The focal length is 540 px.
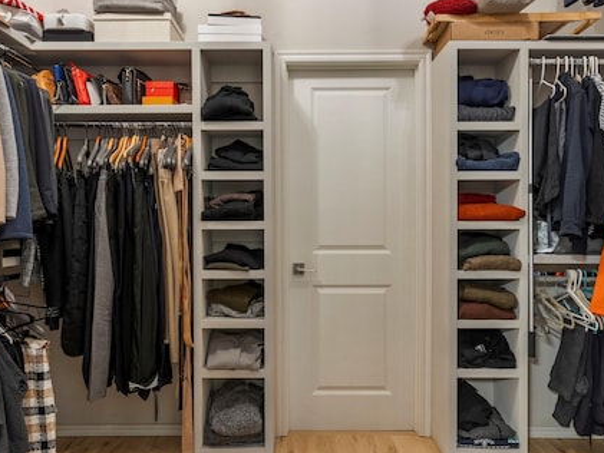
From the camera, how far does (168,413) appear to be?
2875 millimetres

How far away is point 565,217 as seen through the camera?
93.9 inches

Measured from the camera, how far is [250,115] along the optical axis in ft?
8.22

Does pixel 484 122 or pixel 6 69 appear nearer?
pixel 6 69

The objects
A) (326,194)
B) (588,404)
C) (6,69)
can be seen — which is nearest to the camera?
(6,69)

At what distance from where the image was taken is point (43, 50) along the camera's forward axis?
2544 mm

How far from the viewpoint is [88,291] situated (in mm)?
2381

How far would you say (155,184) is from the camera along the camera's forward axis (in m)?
2.44

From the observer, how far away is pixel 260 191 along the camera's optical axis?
2.70m

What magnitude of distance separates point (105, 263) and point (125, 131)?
2.39 feet

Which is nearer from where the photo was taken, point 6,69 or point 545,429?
point 6,69

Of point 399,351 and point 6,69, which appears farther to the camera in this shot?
point 399,351

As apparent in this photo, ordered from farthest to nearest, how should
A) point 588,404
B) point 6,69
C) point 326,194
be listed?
point 326,194
point 588,404
point 6,69

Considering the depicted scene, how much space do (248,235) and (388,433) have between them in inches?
50.9

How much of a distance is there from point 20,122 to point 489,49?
6.77ft

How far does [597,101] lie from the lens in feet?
8.01

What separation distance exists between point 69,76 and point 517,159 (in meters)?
2.15

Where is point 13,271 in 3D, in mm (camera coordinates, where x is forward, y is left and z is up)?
(2444, 1314, -206)

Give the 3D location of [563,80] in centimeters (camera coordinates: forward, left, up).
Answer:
(251, -121, 67)

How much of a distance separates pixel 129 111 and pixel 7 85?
606mm

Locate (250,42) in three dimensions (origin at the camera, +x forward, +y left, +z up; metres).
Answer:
(2.54, 0.24, 0.87)

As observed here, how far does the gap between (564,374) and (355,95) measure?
174cm

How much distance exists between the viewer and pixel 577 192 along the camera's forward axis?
7.77 feet
